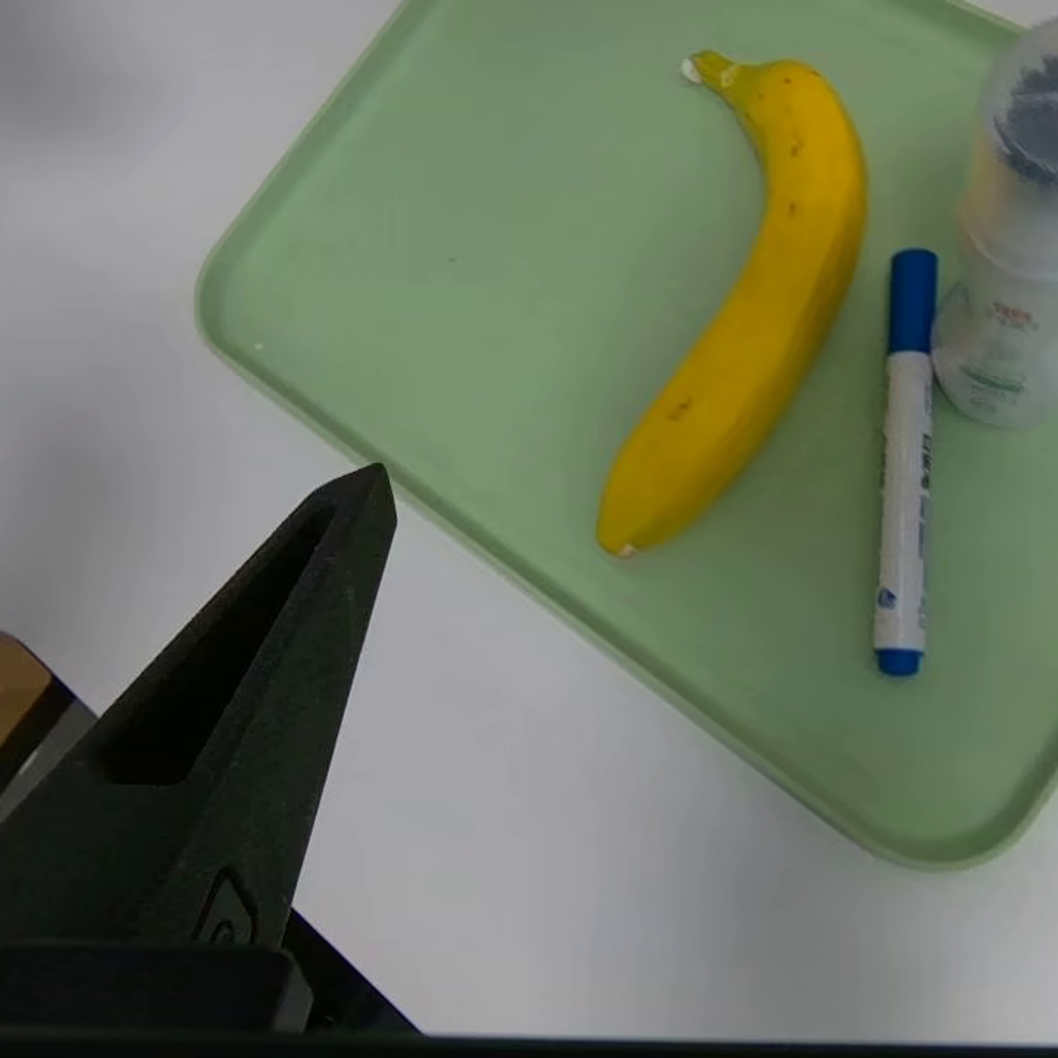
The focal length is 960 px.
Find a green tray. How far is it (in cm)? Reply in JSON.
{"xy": [478, 259], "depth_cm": 38.2}
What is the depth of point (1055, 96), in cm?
18.6
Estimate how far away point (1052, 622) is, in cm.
30.6
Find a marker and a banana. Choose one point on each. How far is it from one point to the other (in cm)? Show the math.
Marker: at (916, 262), depth ~ 32.5 cm
Banana: at (719, 406), depth ~ 30.9 cm
Gap in the image plane ~ 8.5 cm
Depth gap = 32.5 - 30.9 = 1.6 cm
Distance = sqrt(gap in the image plane**2 + depth gap**2) = sqrt(8.5**2 + 1.6**2) = 8.6 cm
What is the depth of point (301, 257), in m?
0.400
